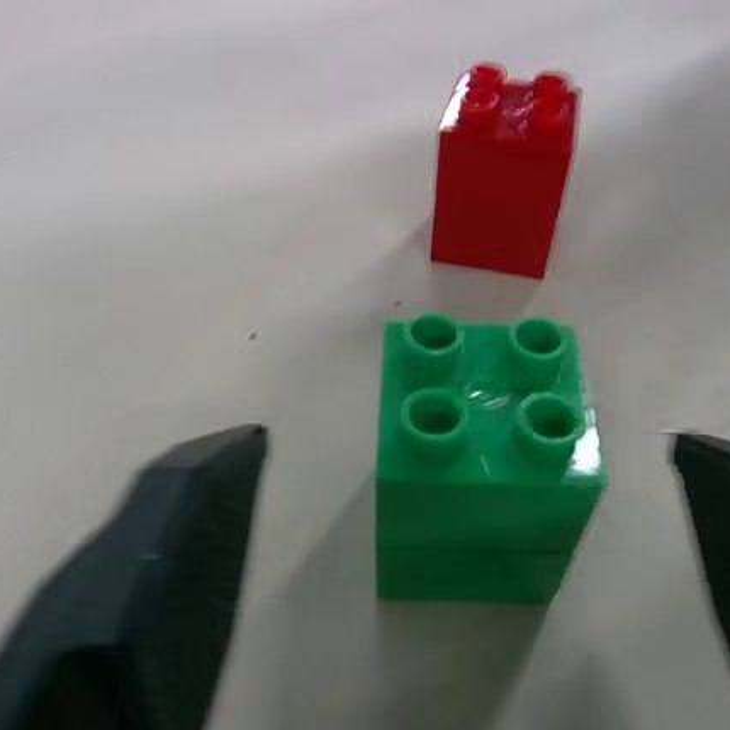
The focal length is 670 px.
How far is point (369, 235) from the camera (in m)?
0.199
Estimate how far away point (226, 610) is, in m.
0.081
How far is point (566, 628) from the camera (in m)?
0.117
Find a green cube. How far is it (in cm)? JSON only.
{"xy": [489, 474], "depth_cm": 9.2}
